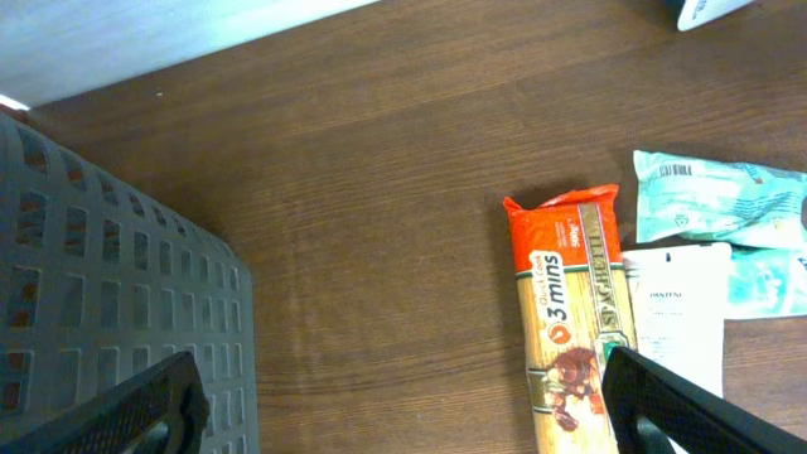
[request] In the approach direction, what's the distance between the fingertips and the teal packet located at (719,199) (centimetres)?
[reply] 22.5 centimetres
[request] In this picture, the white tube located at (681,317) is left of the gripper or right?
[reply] Right
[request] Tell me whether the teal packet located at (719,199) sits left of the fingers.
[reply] No
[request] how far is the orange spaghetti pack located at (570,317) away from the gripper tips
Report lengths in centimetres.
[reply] 25.7 centimetres
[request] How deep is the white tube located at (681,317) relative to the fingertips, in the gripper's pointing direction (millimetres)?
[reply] 165 millimetres
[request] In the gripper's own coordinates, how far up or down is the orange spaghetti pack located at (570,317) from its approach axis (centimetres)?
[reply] 12.8 centimetres down
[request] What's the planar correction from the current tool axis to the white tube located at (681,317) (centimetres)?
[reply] 20.1 centimetres right / 11.5 centimetres down
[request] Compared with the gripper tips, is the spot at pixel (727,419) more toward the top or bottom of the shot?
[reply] Bottom
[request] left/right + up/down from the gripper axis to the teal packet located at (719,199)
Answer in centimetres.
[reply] 24.7 centimetres right / 4.8 centimetres down
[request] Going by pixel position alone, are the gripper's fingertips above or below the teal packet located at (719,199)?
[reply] Below
